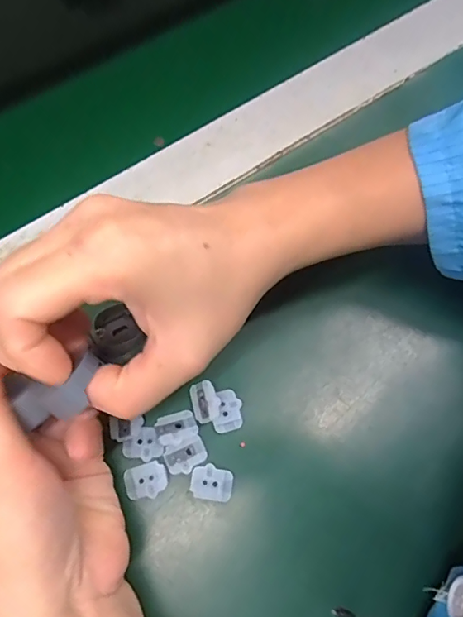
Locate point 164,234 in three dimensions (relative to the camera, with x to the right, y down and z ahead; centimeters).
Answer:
(-2.4, -2.6, 16.7)

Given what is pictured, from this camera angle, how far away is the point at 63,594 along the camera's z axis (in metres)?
0.17

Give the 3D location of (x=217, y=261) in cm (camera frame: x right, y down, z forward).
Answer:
(-0.5, -1.8, 17.6)

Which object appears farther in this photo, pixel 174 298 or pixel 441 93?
pixel 441 93

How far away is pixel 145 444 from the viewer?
0.814ft

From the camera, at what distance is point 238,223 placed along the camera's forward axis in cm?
19.2

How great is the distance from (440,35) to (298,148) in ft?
0.60

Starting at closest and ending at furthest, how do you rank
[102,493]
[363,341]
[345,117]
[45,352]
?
[45,352] → [102,493] → [363,341] → [345,117]

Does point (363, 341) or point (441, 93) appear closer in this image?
point (363, 341)

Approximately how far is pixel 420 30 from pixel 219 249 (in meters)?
0.32

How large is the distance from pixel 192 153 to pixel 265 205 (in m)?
0.14

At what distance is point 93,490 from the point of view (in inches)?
8.49

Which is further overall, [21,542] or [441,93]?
[441,93]

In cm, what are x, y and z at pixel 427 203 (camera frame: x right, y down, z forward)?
(9.3, -5.0, 22.3)

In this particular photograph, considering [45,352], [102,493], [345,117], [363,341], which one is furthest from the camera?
[345,117]

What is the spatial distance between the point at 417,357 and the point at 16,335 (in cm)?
21.8

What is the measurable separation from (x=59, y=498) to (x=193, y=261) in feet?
0.35

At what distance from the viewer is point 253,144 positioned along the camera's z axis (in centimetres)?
32.3

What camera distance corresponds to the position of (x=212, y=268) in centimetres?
17.4

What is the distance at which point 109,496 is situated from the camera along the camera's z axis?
8.60 inches

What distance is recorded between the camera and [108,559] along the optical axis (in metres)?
0.20

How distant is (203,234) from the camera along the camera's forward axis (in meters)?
0.18

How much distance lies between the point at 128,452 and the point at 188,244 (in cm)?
13.1
